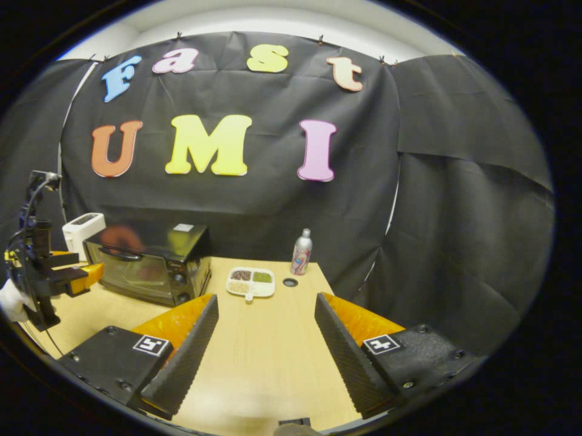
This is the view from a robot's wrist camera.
1. How much distance separates the camera from the point at (320, 179)?
Around 78.1 cm.
2. Find the depth of the point at (176, 112).
Approximately 59.8 cm.
3. Figure out whether the point at (348, 312) or the point at (184, 112) is nearer the camera.
The closer one is the point at (348, 312).
4. Can you see whether the point at (409, 237) or the point at (274, 351) is farther from the camera?
The point at (409, 237), I'd say.
5. What's the distance from my viewpoint to the point at (270, 146)?
72.1 cm or so.
6. Taking depth into account, what's the distance between the point at (409, 237) and the point at (320, 179)?
About 48.8 cm.
